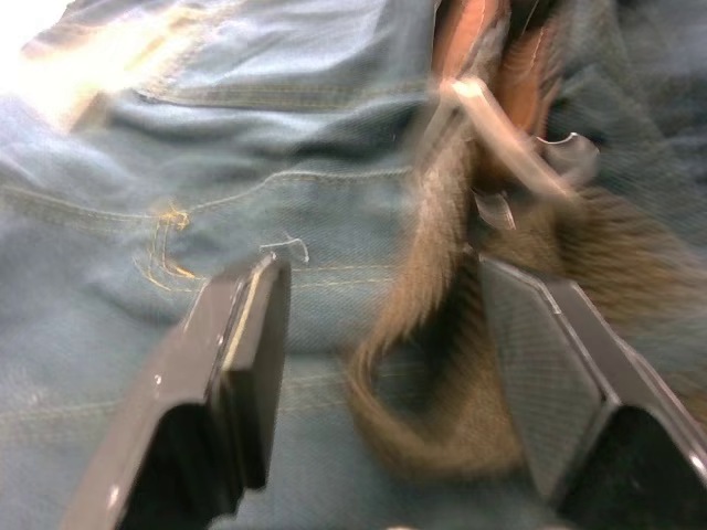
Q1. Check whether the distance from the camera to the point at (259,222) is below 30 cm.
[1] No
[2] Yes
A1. 2

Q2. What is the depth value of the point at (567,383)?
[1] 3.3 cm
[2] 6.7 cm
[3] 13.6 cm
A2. 2

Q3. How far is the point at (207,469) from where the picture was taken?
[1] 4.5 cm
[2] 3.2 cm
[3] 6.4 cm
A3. 3

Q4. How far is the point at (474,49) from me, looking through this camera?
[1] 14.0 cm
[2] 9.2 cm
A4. 1

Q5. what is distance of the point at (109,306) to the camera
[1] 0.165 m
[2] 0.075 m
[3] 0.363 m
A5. 1

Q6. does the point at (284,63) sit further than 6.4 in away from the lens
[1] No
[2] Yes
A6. 2

